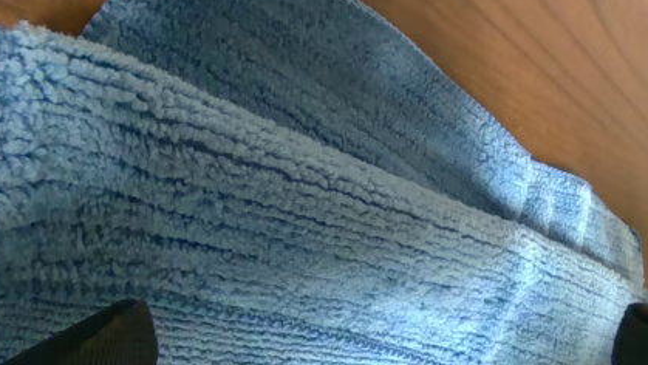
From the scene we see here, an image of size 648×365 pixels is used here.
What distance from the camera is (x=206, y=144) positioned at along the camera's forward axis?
0.111 metres

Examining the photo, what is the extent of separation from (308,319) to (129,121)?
0.070 m

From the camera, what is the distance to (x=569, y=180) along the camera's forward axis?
0.217 metres

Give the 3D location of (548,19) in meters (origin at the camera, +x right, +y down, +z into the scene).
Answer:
(0.105, -0.076, 0.220)

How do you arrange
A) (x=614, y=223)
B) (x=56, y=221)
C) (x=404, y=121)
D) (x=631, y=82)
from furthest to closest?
1. (x=631, y=82)
2. (x=614, y=223)
3. (x=404, y=121)
4. (x=56, y=221)

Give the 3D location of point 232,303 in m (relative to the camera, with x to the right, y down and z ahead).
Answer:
(-0.022, 0.029, 0.126)

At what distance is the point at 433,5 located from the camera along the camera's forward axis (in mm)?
175

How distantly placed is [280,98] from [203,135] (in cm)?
3.1

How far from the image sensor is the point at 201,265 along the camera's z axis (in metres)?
0.119

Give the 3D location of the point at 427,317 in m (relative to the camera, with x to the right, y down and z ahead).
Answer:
(0.033, 0.043, 0.159)

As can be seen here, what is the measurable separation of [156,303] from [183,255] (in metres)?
0.012

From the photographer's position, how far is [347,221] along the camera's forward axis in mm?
135

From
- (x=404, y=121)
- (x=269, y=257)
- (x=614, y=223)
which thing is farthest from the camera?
(x=614, y=223)

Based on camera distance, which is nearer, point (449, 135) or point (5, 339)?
point (5, 339)

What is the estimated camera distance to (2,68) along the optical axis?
0.090 meters

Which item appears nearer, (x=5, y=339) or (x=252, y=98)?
(x=5, y=339)

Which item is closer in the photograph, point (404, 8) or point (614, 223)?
point (404, 8)

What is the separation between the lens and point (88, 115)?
98 millimetres

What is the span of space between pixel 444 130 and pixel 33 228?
0.397 feet

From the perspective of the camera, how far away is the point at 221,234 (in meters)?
0.119

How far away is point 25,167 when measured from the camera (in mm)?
96

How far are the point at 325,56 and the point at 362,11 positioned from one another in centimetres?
1.7

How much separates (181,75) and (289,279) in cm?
5.7
